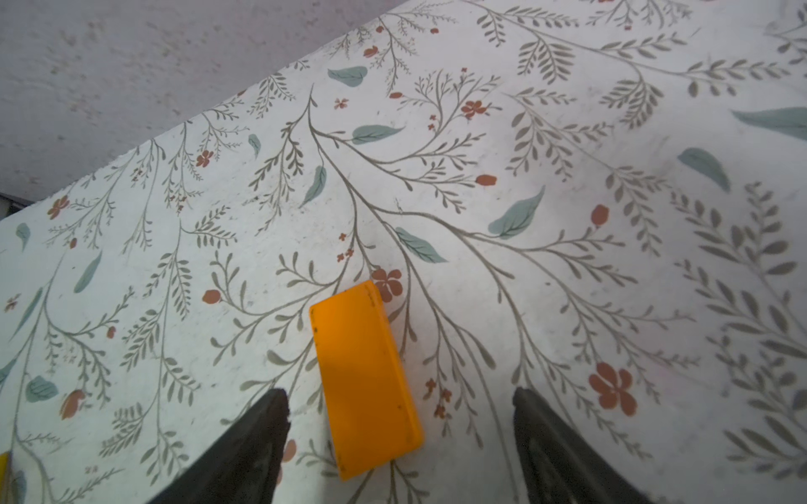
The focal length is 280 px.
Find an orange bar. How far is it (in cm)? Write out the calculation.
Location: (364, 379)
Edge pixels: (323, 391), (402, 366)
Size in pixels = √((402 − 323)² + (391 − 366)²) = 83 px
Physical size ≈ 3.0 cm
Depth = focal length × physical size / size in pixels = 280 × 3.0 / 83 = 10.1 cm
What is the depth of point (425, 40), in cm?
19.8
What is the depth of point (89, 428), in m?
0.13
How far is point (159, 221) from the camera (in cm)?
18.0
